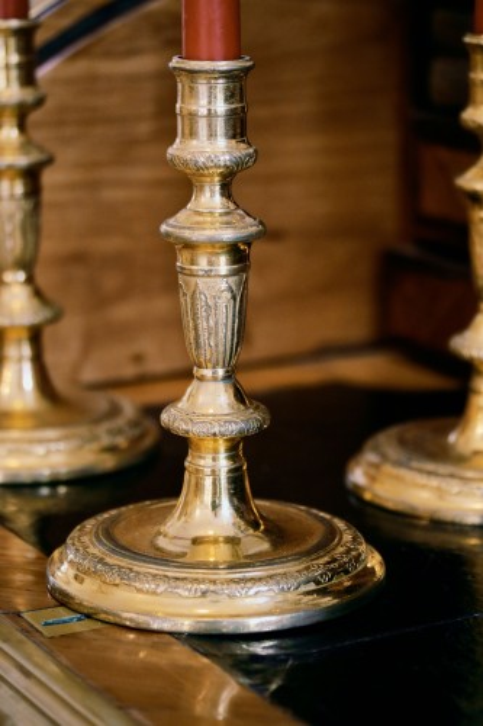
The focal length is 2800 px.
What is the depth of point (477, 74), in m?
1.23
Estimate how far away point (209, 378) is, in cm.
112.1
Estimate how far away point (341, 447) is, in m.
1.39
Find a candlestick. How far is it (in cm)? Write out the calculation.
Location: (218, 503)
Edges: (213, 63), (213, 629)
Span in pixels = 629 - 63 = 566 px
True span ≈ 22.5 cm
Depth = focal length · true span / span in pixels = 2800 · 22.5 / 566 = 111.3 cm
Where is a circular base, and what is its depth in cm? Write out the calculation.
Location: (213, 588)
Edges: (48, 574), (382, 574)
Span in pixels = 382 - 48 = 334 px
True span ≈ 13.3 cm
Depth = focal length · true span / span in pixels = 2800 · 13.3 / 334 = 111.5 cm
